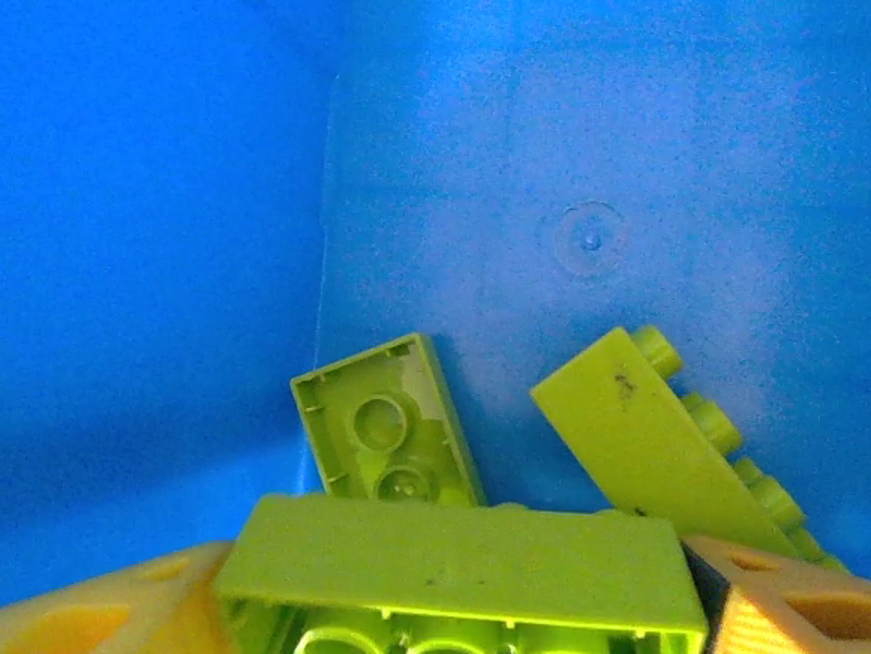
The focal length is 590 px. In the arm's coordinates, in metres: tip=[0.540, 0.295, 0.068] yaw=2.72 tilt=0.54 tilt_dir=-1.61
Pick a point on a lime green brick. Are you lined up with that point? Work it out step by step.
Lime green brick: pixel (468, 566)
Spot straight below the gripper: (455, 572)
Gap right in the picture ~ 0.006 m
Gap up in the picture ~ 0.006 m
Picture right, in the arm's axes = (cos(yaw), sin(yaw)) = (cos(2.72), sin(2.72)) = (-0.912, 0.409)
Picture up, in the arm's axes = (-sin(yaw), cos(yaw)) = (-0.409, -0.912)
Move = gap right * picture right + gap up * picture up = 0.006 * (-0.912, 0.409) + 0.006 * (-0.409, -0.912) = (-0.008, -0.003) m
Goal = tip + move = (0.540, 0.295) + (-0.008, -0.003) = (0.532, 0.292) m
Distance to move = sqrt((-0.008)**2 + (-0.003)**2) = 0.009 m
Lined up (within 0.02 m)? 0.009 < 0.02, so yes
